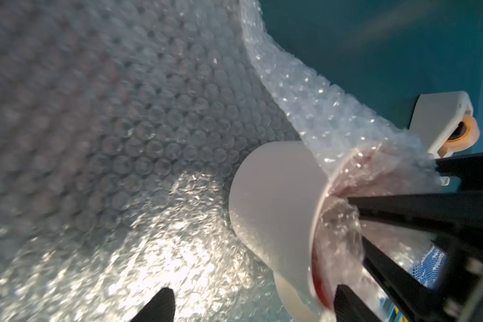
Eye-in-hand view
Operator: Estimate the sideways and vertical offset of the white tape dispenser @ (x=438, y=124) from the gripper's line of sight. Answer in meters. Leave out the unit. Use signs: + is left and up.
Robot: [-0.226, 0.011]
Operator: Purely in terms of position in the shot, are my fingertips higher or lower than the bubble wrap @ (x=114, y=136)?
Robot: Lower
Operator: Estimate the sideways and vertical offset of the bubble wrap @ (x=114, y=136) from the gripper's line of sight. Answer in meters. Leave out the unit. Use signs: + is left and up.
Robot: [0.075, 0.049]
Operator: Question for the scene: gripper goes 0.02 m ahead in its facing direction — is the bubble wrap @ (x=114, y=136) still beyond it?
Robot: Yep
